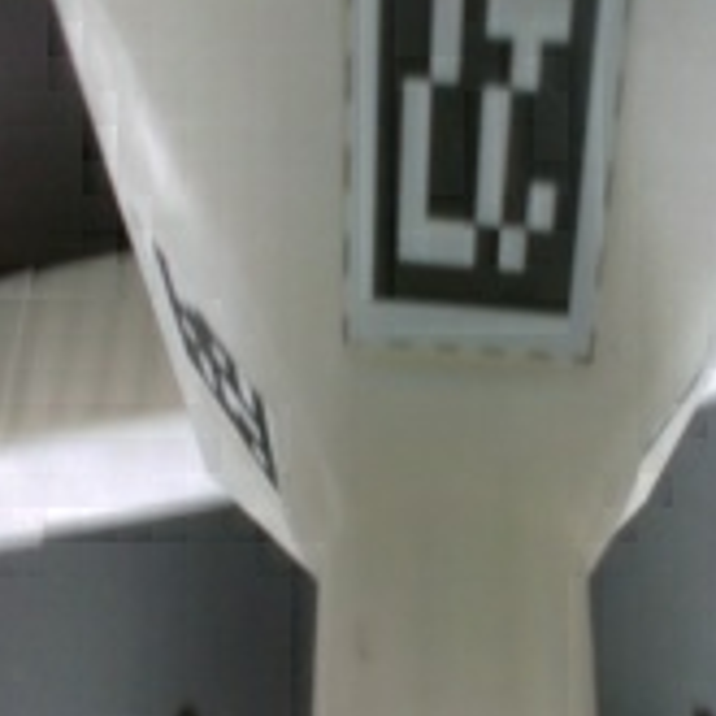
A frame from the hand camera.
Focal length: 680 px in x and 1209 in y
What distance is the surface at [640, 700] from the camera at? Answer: 30.7 cm
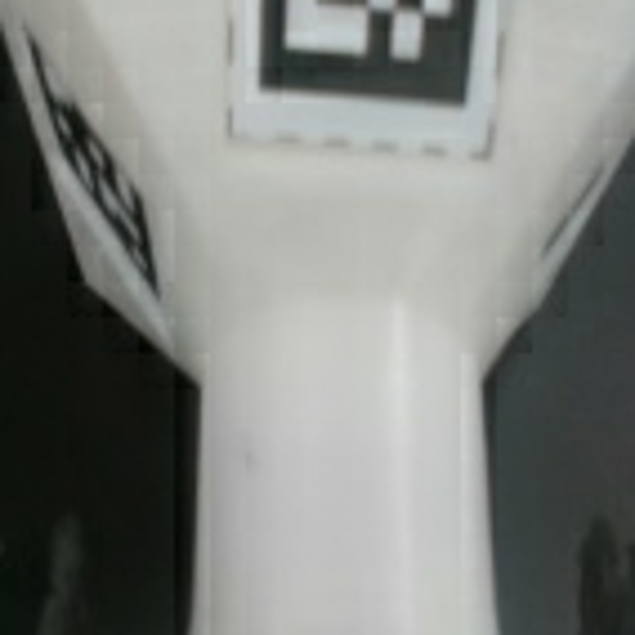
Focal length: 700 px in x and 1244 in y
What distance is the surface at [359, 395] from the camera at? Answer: 8.4 cm
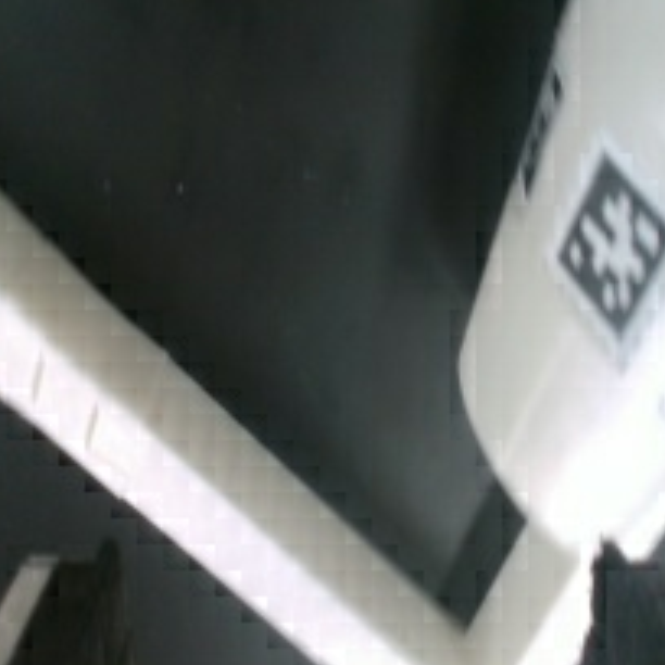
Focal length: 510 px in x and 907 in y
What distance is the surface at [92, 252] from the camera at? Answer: 19.6 cm
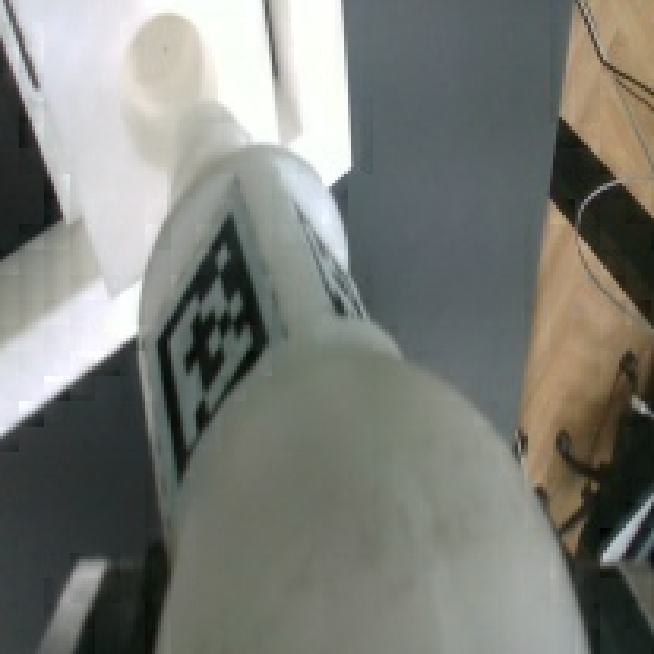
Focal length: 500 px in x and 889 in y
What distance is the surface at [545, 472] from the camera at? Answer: 238.1 cm
